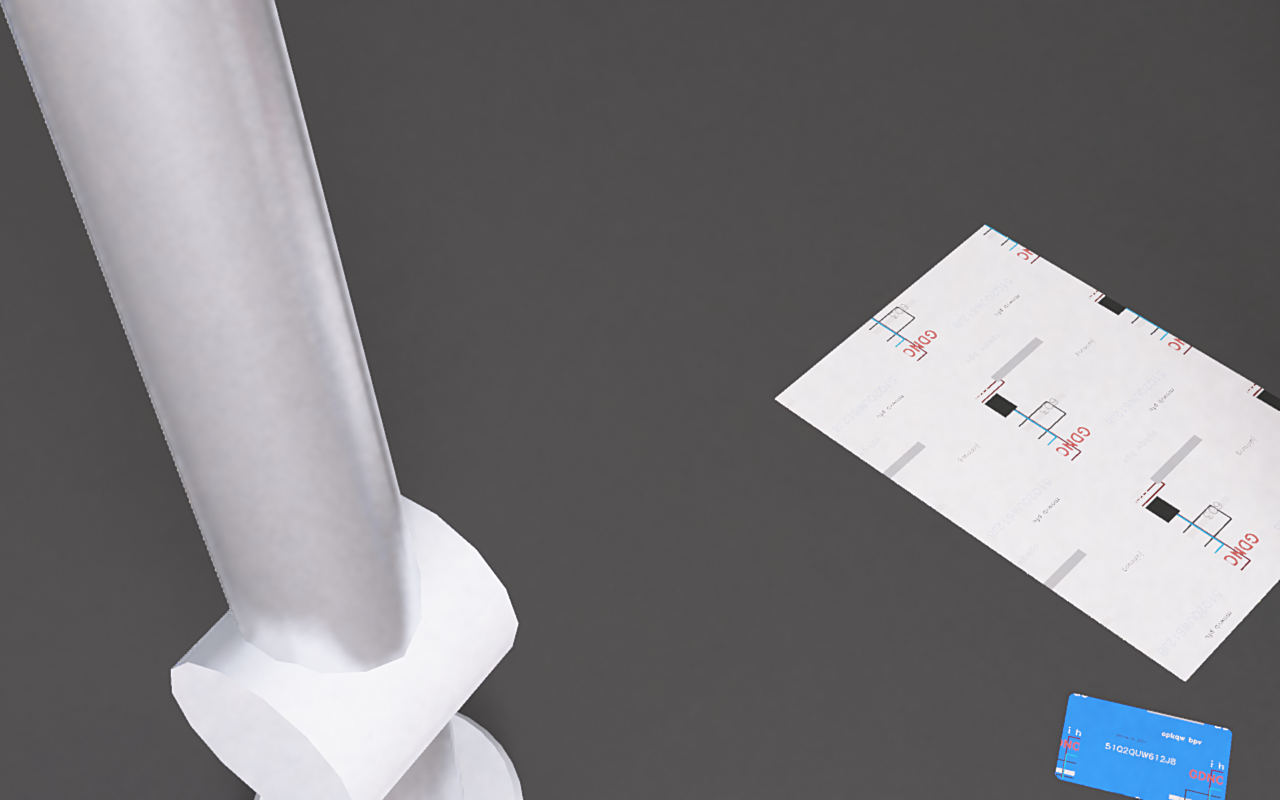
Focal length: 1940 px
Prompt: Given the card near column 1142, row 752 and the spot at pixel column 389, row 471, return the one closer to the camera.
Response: The spot at pixel column 389, row 471.

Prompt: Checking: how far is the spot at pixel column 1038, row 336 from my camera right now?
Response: 122 cm.

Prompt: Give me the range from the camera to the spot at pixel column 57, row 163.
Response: 135 cm.

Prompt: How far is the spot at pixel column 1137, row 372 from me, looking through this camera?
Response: 120 cm.

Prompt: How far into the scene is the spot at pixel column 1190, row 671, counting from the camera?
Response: 106 cm.

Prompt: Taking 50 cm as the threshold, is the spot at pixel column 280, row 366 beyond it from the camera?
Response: Yes.

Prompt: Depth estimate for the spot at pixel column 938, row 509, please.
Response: 113 cm.

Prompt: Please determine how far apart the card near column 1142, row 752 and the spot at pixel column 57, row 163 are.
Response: 82 cm.

